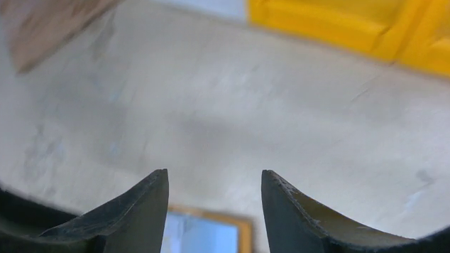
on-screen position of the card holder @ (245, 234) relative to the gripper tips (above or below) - Below.
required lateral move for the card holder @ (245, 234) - Right.
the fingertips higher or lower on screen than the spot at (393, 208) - Higher.
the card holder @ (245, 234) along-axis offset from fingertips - 0.050m.
